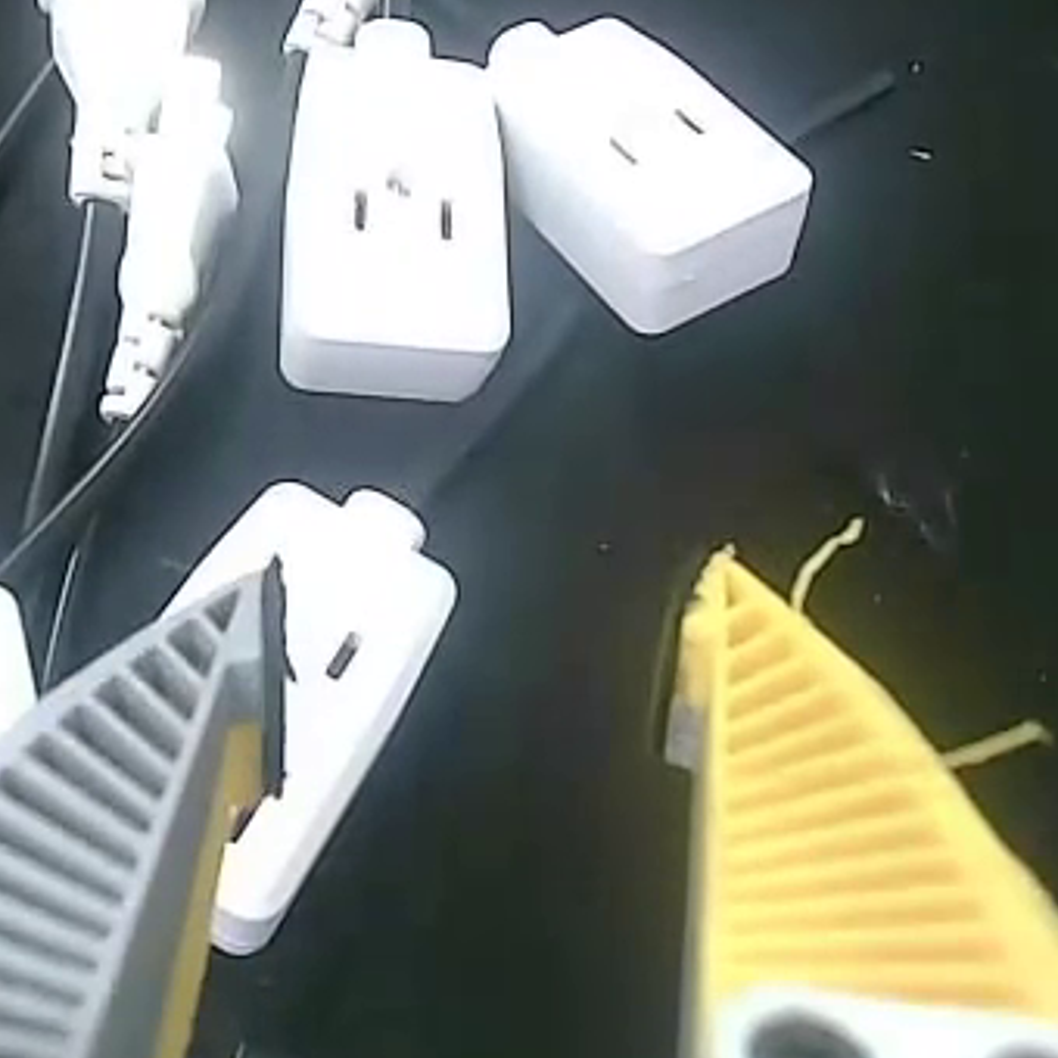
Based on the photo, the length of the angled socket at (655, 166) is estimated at 2 in.
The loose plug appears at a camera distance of 8 in.
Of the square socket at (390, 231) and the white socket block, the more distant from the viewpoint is the square socket.
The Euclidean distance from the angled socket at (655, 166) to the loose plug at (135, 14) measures 3 in.
